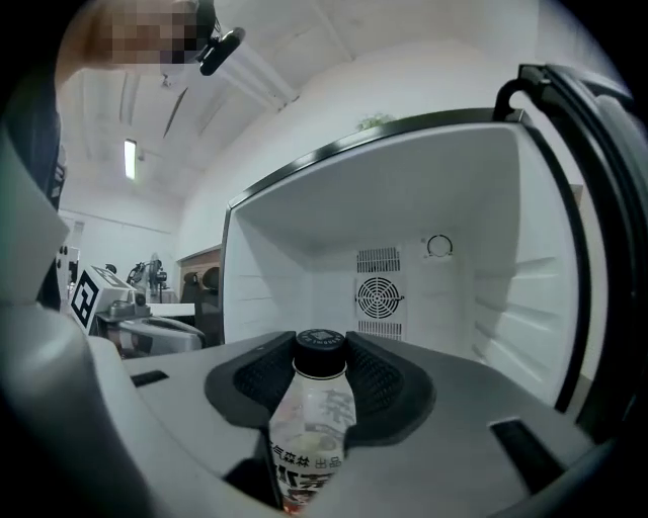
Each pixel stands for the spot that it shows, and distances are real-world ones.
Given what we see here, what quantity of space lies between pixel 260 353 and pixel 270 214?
0.687ft

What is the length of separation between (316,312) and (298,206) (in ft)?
0.853

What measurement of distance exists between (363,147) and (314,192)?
8.0 cm

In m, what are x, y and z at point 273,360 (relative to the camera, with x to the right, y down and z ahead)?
(-0.027, 0.055, 0.071)

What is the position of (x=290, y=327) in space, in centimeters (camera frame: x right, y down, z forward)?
(-7.5, 15.5, 31.7)

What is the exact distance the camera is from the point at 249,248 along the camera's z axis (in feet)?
0.833

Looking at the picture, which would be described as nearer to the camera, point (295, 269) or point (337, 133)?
point (295, 269)

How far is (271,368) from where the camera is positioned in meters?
0.067

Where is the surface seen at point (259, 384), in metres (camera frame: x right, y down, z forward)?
(-0.030, 0.060, 0.056)

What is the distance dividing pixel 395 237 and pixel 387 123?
0.212 meters

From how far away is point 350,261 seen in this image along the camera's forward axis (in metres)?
0.336

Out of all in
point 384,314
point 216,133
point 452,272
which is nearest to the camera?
point 452,272

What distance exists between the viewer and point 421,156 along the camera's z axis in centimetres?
10.9

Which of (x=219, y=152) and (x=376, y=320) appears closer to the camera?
(x=376, y=320)

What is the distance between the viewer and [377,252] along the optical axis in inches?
12.11

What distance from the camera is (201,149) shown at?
1689 millimetres

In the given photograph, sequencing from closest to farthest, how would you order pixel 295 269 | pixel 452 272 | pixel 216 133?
pixel 452 272 → pixel 295 269 → pixel 216 133

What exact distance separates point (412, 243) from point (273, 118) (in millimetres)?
1856

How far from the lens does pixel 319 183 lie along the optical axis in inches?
6.42

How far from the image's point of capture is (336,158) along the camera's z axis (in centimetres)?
13.3

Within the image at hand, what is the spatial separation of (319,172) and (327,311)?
29.7cm

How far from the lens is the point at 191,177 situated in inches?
87.31

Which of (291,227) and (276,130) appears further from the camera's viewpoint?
(276,130)
